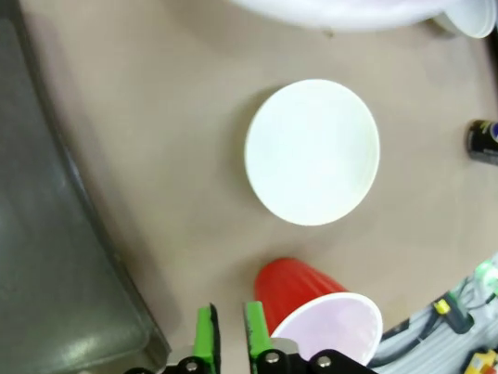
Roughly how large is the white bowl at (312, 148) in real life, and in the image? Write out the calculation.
Actual span ≈ 12.9 cm
Opposite edges: (312, 80), (312, 225)
Span in the image = 225 − 80 = 145 px
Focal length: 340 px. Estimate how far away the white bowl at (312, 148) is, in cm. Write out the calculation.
Depth = focal length × actual span ÷ span in the image = 340 × 12.9 ÷ 145 = 30.2 cm
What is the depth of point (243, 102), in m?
0.282
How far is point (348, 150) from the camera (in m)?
0.292
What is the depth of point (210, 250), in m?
0.312
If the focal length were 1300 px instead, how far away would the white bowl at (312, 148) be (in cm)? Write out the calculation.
Depth = focal length × actual span ÷ span in the image = 1300 × 12.9 ÷ 145 = 115.7 cm
